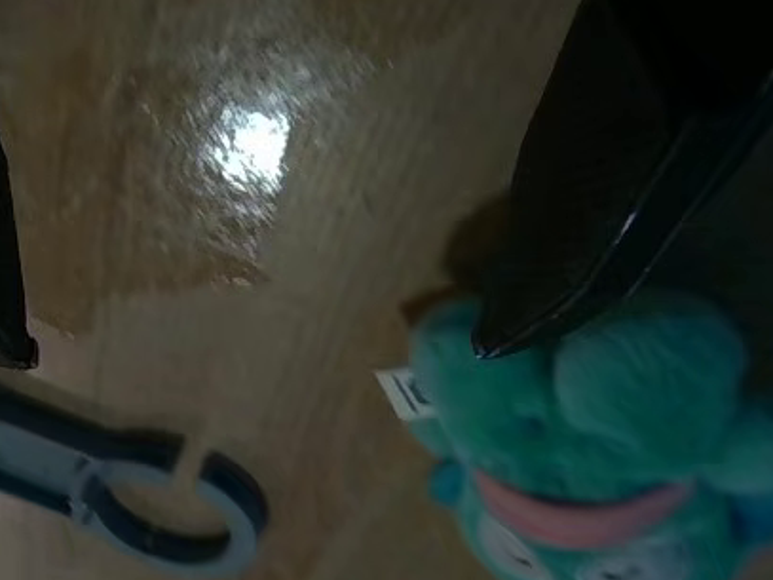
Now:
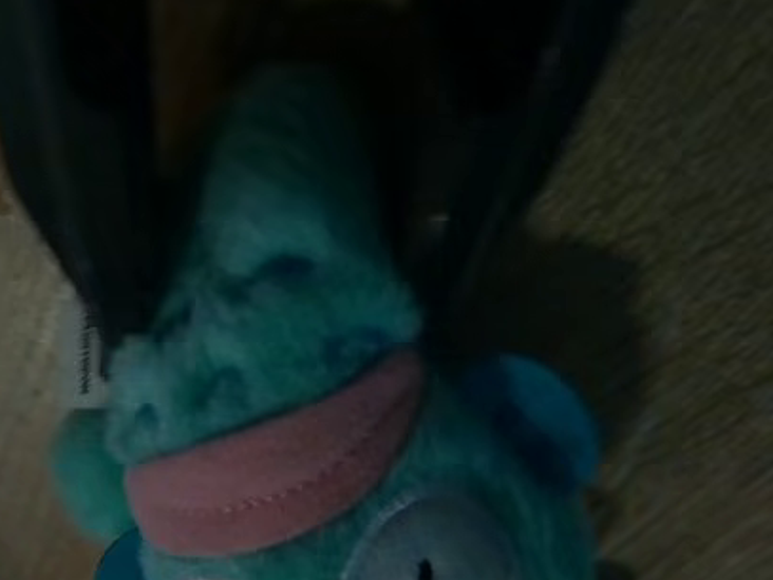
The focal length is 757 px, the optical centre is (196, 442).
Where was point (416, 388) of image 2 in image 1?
moved
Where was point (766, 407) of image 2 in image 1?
out of view
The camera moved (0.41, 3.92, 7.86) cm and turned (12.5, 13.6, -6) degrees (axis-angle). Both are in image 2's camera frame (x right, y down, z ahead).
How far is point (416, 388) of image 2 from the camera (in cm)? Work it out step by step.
In image 1: it moved, so can't triangulate
Estimated depth ≈ 8.4 cm
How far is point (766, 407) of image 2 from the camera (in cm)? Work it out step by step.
In image 1: out of view, so can't triangulate
Estimated depth ≈ 12.1 cm
